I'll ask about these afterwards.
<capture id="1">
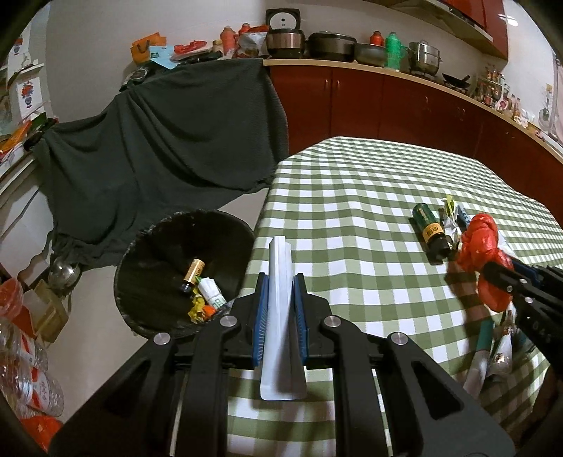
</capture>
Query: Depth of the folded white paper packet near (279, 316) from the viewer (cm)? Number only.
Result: 10.1
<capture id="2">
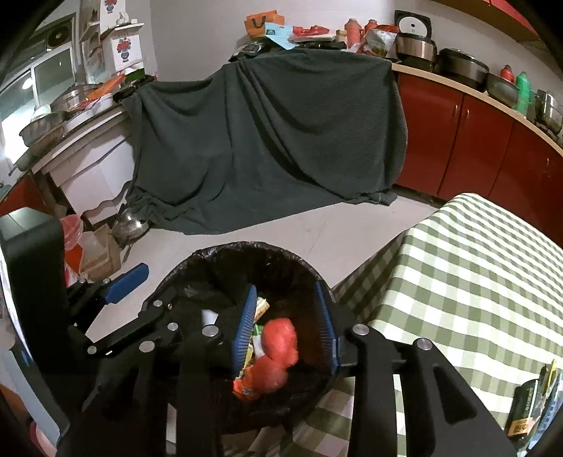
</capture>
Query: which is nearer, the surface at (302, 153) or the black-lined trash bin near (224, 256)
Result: black-lined trash bin near (224, 256)
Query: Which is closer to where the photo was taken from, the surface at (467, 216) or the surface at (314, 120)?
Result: surface at (467, 216)
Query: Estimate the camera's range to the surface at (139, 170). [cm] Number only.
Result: 106.2
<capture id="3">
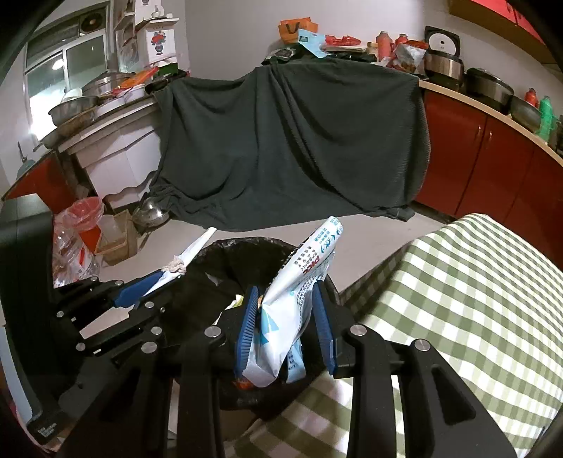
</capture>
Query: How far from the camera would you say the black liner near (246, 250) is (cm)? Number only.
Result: 31.0
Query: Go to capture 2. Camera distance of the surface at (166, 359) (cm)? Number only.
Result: 6.0
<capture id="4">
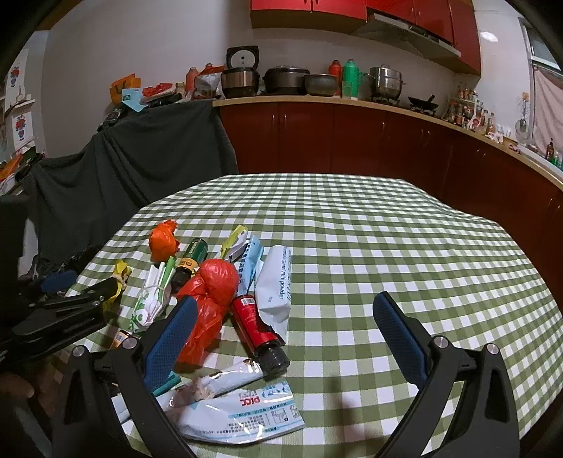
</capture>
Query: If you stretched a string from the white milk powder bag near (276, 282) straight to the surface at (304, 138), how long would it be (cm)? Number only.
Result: 123.8
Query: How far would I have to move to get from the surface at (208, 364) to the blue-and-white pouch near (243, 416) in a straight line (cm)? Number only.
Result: 5.6
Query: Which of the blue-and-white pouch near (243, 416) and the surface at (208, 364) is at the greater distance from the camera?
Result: surface at (208, 364)
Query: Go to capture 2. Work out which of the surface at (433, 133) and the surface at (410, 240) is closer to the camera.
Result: surface at (410, 240)
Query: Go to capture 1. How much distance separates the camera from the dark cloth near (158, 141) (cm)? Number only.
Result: 114.0
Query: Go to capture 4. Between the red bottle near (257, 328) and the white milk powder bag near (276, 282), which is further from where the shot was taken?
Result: white milk powder bag
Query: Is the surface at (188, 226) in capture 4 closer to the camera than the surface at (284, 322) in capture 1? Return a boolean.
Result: False
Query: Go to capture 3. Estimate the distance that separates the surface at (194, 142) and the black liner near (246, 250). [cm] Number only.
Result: 115.1
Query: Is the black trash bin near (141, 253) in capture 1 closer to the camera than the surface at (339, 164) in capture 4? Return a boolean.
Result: True
